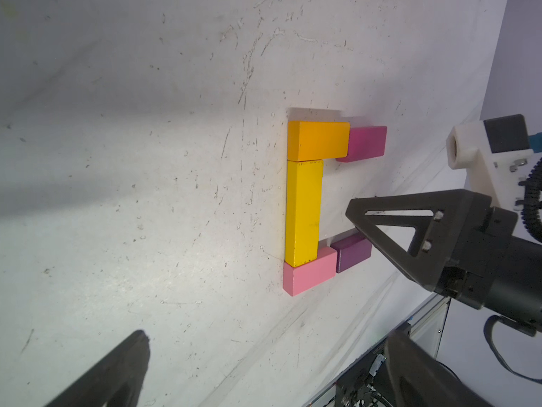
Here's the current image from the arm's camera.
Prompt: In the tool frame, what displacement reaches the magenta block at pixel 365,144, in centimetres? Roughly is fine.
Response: Right: 9 centimetres, up: 4 centimetres and forward: 17 centimetres

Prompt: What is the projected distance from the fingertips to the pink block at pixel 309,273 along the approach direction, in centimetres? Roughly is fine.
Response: 12 centimetres

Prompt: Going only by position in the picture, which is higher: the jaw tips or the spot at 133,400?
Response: The jaw tips

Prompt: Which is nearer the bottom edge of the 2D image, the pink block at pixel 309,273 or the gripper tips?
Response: The gripper tips

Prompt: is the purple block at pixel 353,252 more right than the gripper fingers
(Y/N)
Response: Y

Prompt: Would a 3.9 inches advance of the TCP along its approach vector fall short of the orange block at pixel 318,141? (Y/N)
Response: Y

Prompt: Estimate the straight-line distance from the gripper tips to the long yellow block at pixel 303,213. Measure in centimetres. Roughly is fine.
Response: 13 centimetres

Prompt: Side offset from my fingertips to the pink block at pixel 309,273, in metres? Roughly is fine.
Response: Right: 0.04 metres

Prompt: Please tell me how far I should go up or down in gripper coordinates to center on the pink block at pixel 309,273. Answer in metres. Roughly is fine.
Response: Down: 0.07 metres

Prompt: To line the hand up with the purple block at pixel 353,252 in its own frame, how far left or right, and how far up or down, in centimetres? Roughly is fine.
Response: Right: 9 centimetres and down: 7 centimetres

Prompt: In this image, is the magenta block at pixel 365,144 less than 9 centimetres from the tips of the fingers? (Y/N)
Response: N

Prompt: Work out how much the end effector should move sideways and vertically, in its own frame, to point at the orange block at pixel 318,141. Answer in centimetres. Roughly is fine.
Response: Right: 4 centimetres and up: 5 centimetres

